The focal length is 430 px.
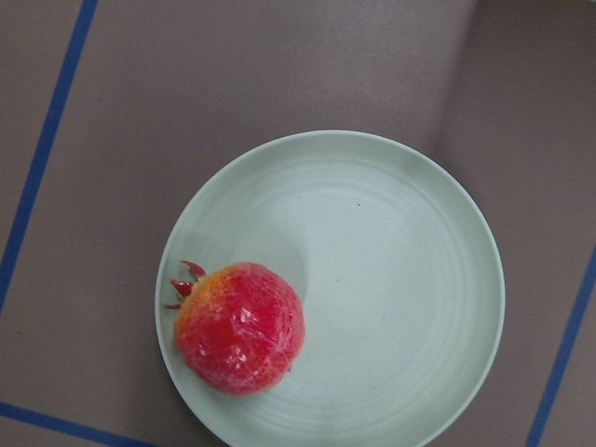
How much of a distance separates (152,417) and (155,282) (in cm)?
9.9

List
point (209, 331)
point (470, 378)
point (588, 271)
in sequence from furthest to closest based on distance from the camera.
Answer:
point (588, 271) → point (470, 378) → point (209, 331)

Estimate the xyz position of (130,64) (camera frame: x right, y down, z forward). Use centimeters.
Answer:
(-11.7, -11.0, 30.1)

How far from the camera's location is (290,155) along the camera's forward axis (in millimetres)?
288

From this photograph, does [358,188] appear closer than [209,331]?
No

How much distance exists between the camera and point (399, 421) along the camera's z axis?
0.980 ft

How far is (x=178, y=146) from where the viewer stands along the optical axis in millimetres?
304

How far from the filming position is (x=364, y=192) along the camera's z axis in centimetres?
30.3

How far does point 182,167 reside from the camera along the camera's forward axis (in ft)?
1.000

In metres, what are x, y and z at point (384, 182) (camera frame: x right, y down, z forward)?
(0.060, -0.027, 0.301)

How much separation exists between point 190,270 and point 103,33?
177 millimetres

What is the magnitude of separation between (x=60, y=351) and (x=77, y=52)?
0.212 metres

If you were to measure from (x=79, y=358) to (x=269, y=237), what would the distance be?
0.163 metres

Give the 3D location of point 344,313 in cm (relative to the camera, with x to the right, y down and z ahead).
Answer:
(3.3, 6.5, 30.7)

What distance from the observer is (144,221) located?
1.003 feet

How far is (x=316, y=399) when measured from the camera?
306mm

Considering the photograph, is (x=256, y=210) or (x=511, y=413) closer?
(x=256, y=210)

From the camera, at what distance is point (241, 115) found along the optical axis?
305mm

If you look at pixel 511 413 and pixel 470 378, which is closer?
pixel 470 378

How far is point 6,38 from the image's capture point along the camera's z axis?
29.7 centimetres

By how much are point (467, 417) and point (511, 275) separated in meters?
0.111

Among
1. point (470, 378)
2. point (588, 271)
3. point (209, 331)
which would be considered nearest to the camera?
point (209, 331)

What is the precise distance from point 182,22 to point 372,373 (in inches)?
11.12
